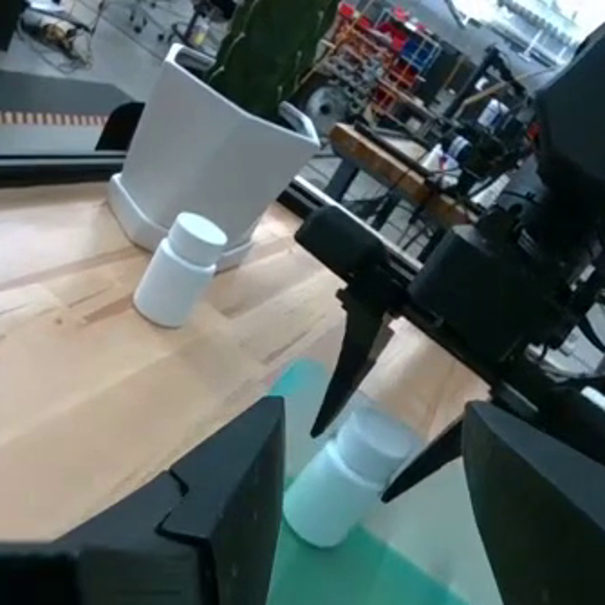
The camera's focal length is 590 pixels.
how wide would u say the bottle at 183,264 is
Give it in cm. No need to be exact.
I'd estimate 4 centimeters.

